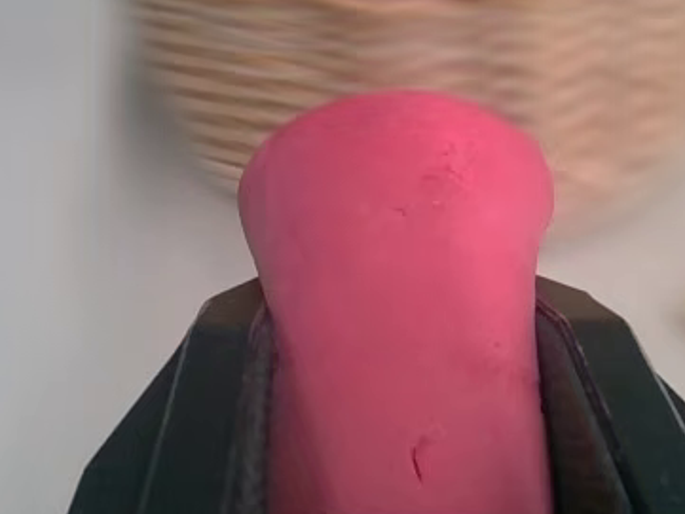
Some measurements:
The distance between the lens and pixel (211, 10) is 17.7 cm.
The pink block near (399, 348) lies at roughly 7.4 cm from the camera.
The straight-line distance between the pink block near (399, 348) and pixel (272, 84) is 12.9 cm.
